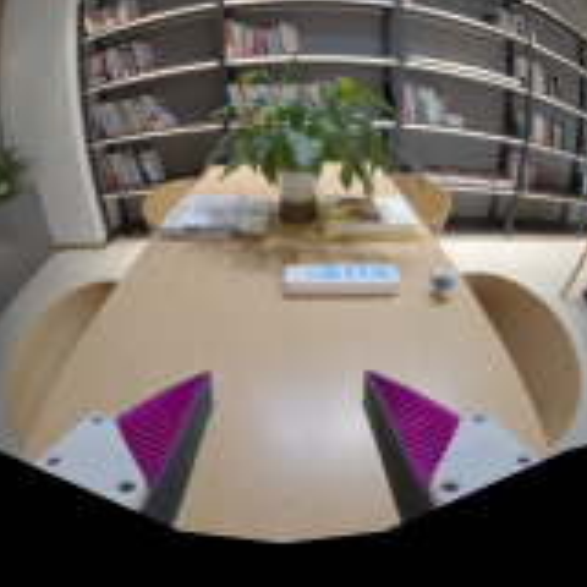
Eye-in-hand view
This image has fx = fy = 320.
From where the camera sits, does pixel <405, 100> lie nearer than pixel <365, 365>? no
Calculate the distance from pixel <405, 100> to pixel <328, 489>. 83.5 in
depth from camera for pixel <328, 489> 11.5 in
